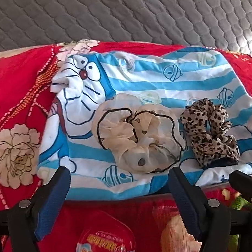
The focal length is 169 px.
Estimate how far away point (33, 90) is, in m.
0.267
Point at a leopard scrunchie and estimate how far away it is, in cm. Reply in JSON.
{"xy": [209, 133], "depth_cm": 20.3}
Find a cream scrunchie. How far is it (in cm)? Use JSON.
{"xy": [140, 140], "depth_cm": 19.0}
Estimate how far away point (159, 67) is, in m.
0.281
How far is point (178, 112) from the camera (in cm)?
24.9
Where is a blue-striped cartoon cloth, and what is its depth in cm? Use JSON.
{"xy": [151, 80], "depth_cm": 29.5}
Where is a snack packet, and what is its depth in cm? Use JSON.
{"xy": [178, 251], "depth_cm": 11.8}
